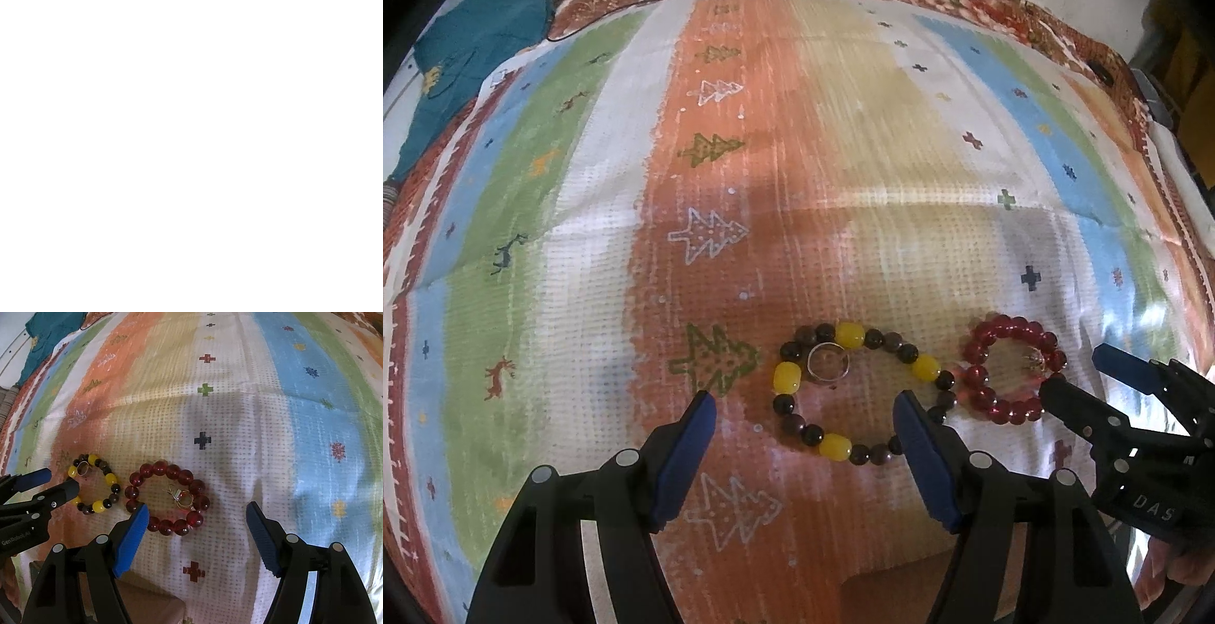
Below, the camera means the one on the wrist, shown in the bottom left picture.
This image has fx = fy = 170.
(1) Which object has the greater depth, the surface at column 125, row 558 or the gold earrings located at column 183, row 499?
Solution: gold earrings located at column 183, row 499
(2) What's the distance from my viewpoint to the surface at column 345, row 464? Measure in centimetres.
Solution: 11.8
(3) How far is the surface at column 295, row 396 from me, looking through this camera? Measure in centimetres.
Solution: 14.5
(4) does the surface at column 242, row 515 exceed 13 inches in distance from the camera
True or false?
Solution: false
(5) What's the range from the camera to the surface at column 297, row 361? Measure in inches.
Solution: 6.3
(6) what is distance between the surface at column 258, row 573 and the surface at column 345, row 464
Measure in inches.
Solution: 5.4
